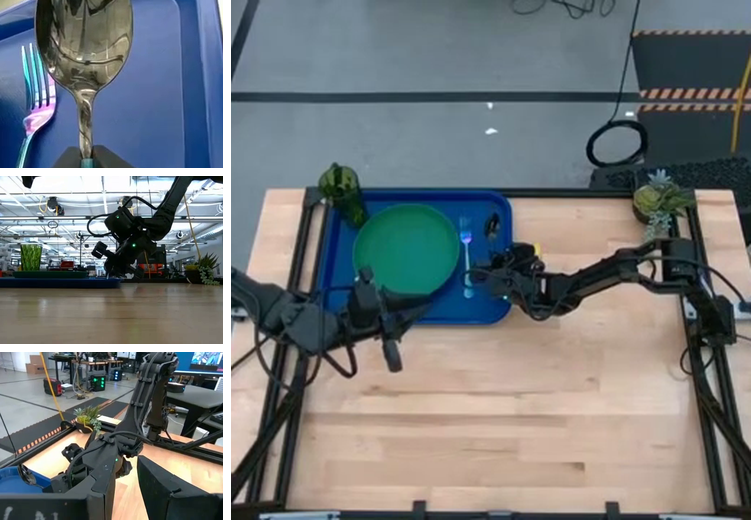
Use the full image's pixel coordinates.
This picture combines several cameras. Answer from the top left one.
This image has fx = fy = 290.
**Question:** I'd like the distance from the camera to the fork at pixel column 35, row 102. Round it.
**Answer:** That's 19 cm.

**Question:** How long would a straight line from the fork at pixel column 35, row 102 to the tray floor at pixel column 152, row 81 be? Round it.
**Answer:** The distance is about 8 cm.

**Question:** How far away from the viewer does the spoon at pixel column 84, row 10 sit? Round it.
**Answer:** It's roughly 11 cm from the lens.

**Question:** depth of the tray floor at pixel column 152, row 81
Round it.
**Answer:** I'd say 17 cm.

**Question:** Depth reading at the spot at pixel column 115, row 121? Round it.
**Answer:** About 16 cm.

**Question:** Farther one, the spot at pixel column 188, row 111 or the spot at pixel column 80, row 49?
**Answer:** The farther one is the spot at pixel column 188, row 111.

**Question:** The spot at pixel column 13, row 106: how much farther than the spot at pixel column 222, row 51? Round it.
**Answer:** 7 cm, approximately.

